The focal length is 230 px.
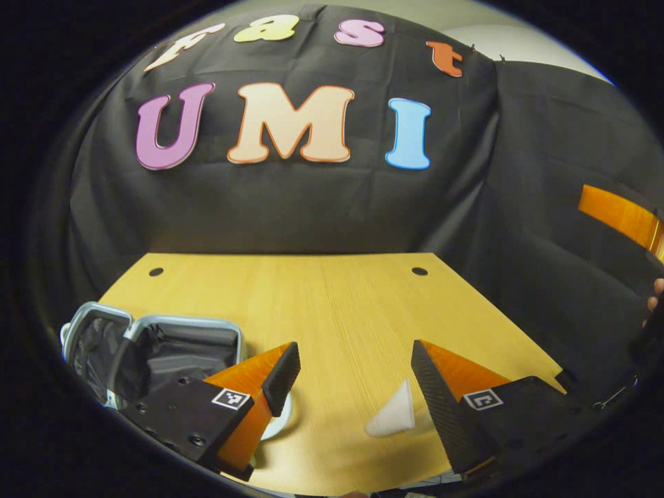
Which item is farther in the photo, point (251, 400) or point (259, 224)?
point (259, 224)

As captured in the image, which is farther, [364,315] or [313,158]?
[313,158]

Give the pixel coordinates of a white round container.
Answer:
[280,419]

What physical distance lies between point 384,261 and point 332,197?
28.2 cm

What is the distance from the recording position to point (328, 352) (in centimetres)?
34.4

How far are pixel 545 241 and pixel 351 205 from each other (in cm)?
78.6

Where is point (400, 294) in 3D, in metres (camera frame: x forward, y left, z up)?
(0.518, -0.169, -0.130)

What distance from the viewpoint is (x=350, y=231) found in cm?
70.7

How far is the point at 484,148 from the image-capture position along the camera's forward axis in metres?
0.62

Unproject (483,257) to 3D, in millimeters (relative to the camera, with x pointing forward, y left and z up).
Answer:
(732, -598, -36)

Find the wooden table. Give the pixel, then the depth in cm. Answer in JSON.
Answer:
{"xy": [330, 304], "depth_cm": 47.6}

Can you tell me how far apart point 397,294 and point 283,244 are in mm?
384

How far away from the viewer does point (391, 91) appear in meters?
0.52

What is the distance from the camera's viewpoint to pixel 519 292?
612 mm

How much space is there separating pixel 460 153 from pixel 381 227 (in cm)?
45.2

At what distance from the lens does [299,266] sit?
0.63m

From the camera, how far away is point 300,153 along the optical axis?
0.57 m

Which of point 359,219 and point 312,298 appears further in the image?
point 359,219

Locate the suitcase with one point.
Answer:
[151,353]

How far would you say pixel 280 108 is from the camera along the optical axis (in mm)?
490
